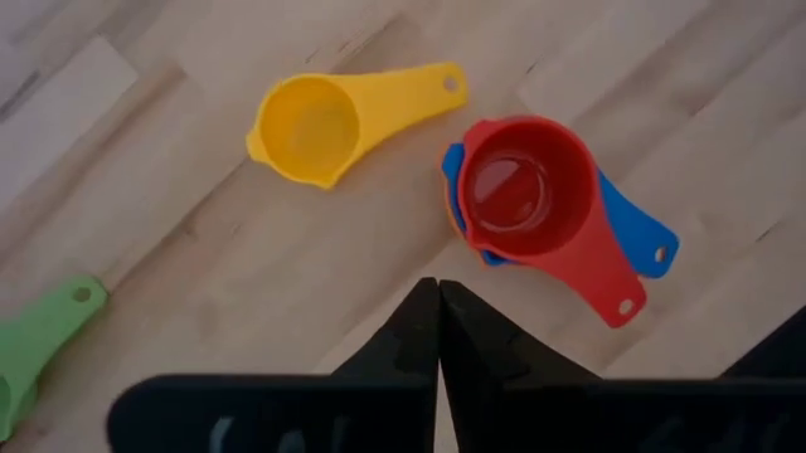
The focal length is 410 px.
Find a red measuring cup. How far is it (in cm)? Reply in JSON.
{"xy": [523, 189], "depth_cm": 25.8}
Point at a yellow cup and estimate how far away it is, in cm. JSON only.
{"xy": [309, 126], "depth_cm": 27.5}
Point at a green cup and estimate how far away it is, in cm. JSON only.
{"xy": [30, 346], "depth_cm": 27.0}
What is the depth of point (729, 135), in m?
0.274
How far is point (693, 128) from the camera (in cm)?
27.4
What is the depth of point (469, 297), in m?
0.094
